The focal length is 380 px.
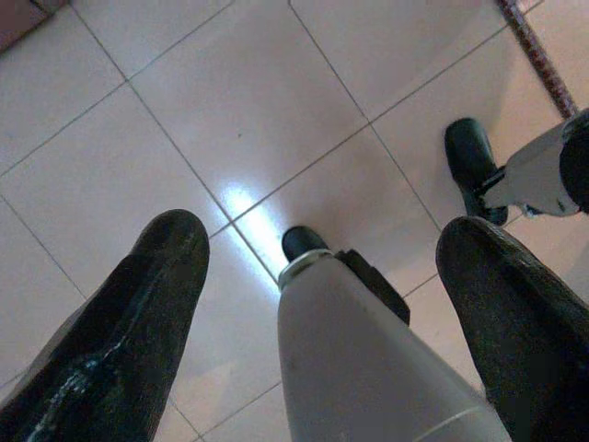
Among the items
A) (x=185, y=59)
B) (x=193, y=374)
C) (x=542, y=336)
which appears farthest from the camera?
(x=193, y=374)

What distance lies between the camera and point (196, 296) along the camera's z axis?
3.80 inches

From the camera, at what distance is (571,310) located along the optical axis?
63mm

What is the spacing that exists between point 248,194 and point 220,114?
0.464 feet

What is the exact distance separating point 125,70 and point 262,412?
25.75 inches

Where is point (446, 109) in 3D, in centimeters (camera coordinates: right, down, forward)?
(25.6, -19.6, 63.3)

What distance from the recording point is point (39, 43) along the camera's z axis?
591mm

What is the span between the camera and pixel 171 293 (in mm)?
75

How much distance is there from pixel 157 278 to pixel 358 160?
596 mm

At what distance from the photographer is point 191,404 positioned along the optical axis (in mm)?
694

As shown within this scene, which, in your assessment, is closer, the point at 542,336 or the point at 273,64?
the point at 542,336

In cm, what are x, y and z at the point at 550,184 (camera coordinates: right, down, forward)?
(26.7, -4.1, 38.9)

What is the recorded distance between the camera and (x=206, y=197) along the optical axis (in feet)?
2.09

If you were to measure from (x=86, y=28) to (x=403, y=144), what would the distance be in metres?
0.55

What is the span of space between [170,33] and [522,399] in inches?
26.56

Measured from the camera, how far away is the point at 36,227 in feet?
2.06

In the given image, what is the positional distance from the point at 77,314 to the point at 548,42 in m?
0.79

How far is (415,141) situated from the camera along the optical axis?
0.64m

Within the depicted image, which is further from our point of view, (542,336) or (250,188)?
(250,188)

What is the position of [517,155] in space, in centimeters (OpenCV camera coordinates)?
(27.5, -8.5, 46.0)

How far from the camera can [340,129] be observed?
0.63 meters

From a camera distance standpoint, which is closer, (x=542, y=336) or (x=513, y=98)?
(x=542, y=336)

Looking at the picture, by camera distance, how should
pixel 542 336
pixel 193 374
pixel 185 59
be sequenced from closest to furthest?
pixel 542 336 → pixel 185 59 → pixel 193 374
